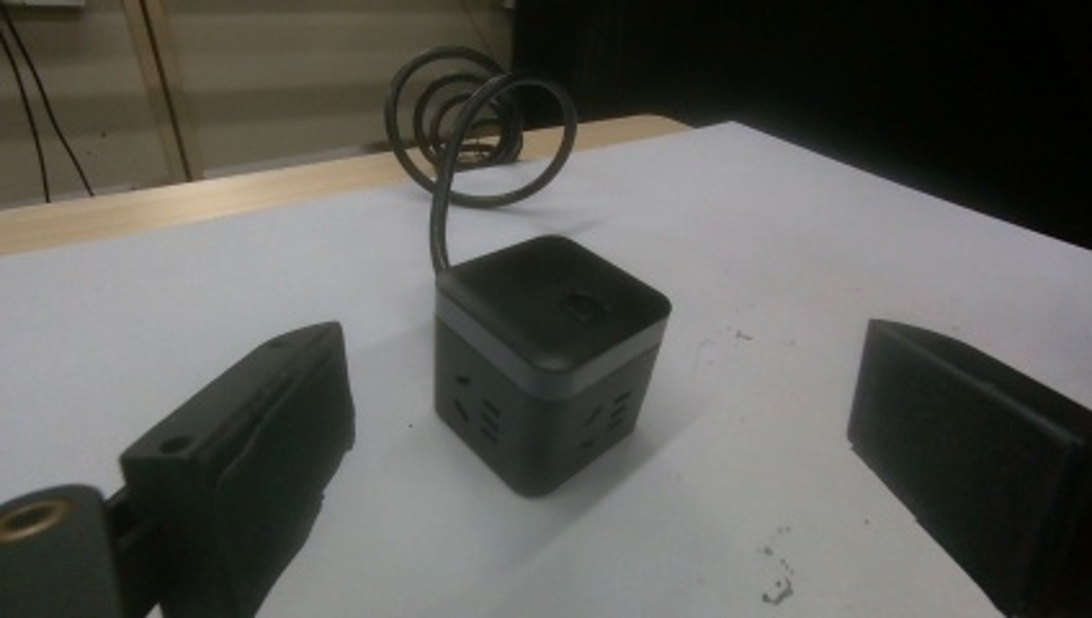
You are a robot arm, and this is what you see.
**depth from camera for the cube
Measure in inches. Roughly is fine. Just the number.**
6

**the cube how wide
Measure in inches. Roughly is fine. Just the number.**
3

